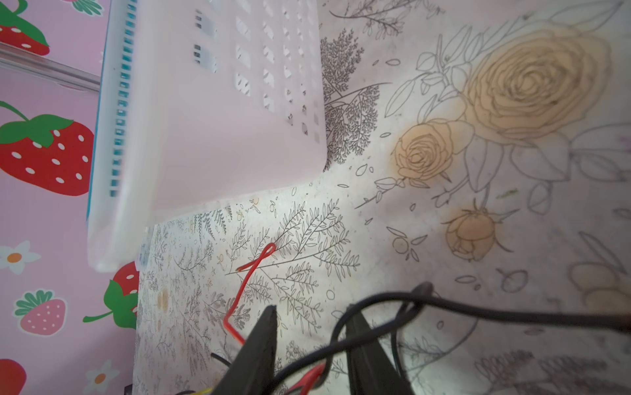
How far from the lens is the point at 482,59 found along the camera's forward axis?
0.092 metres

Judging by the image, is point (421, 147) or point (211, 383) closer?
point (421, 147)

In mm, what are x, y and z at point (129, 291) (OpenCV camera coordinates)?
(-481, 245, 581)

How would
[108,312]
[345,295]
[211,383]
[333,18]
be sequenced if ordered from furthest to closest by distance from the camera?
[108,312] > [211,383] > [333,18] > [345,295]

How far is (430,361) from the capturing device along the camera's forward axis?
0.097 metres

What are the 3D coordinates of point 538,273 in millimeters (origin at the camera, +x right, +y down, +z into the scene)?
(79, 27, 77)

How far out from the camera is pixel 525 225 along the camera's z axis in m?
0.080

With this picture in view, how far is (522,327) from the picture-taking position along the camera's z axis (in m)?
0.078

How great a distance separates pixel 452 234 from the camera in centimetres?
9.5

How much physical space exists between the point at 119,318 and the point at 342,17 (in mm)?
773

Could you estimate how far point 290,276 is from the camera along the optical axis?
16.5 cm

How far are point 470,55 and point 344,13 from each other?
0.090m

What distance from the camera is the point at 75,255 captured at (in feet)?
1.716

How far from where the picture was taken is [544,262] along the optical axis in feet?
0.249

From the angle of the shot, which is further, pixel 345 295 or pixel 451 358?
pixel 345 295

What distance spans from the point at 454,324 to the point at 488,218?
4.4 centimetres

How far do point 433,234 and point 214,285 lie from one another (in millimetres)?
240

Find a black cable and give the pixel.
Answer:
(478, 309)
